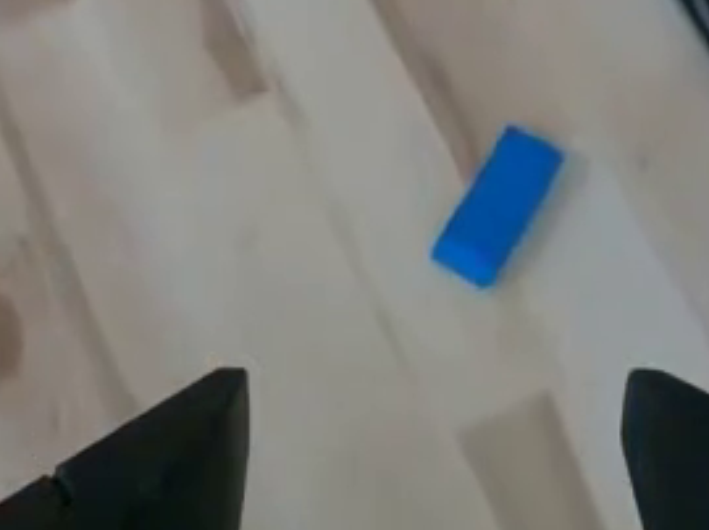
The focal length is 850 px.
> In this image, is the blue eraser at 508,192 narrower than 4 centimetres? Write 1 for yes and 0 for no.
1
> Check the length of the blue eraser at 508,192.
Roughly 5.0 centimetres at its longest.
